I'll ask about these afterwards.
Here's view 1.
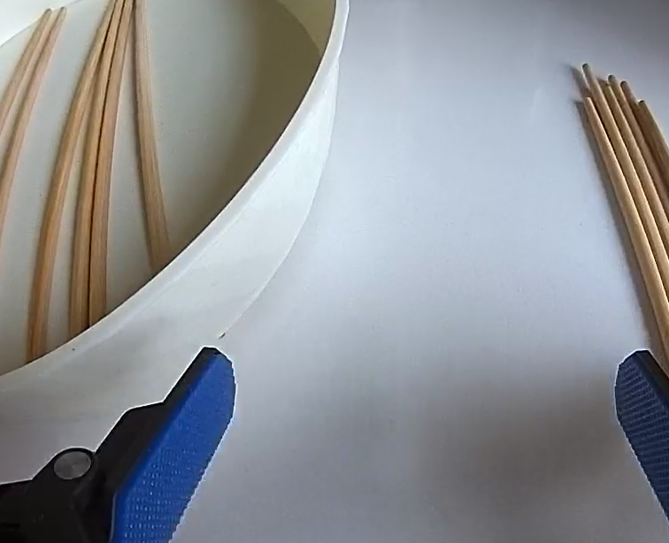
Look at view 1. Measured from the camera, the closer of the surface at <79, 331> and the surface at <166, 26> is the surface at <79, 331>.
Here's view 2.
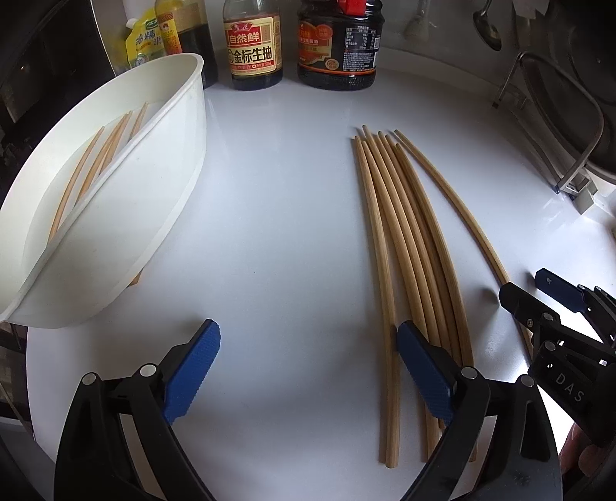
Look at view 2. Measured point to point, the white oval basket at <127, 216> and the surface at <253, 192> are 9 cm apart.
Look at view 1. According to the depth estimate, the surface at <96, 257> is 20 cm from the camera.
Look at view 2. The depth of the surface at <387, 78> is 26 cm.
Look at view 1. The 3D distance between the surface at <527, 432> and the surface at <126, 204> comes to 18 cm.
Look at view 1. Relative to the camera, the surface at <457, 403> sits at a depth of 19 cm.
